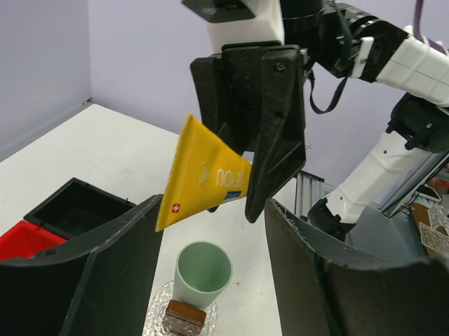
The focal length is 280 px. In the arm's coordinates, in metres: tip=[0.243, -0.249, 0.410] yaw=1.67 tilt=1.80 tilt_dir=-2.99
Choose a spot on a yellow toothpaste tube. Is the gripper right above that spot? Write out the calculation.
Yellow toothpaste tube: at (209, 175)
Where the gripper would land: (213, 202)
Offset right in the image ≈ -0.007 m
Offset up in the image ≈ -0.009 m, ignoring height (the point only appears above the landing spot because of the viewpoint)
Image right, in the arm's axes = (cos(yaw), sin(yaw)) = (cos(1.67), sin(1.67)) = (-0.099, 0.995)
Image up, in the arm's axes = (-sin(yaw), cos(yaw)) = (-0.995, -0.099)
Move = offset right · image right + offset up · image up = -0.007 · (-0.099, 0.995) + (-0.009) · (-0.995, -0.099) = (0.010, -0.006) m
New position = tip + move = (0.243, -0.249) + (0.010, -0.006) = (0.253, -0.255) m
Distance to move = √(0.010² + (-0.006)²) = 0.012 m
Lined up (within 0.02 m)? 0.012 < 0.02, so yes
